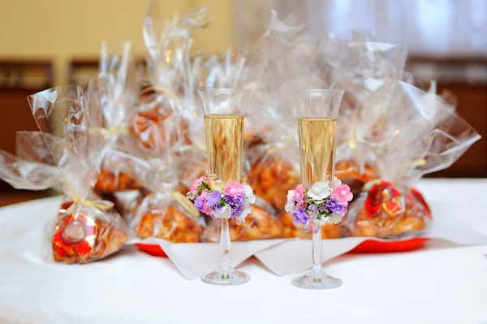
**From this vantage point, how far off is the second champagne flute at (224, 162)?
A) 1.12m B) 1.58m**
A

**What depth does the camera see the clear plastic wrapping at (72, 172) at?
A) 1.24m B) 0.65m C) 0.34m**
A

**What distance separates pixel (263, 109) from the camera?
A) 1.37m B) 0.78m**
A

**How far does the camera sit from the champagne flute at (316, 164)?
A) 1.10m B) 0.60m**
A

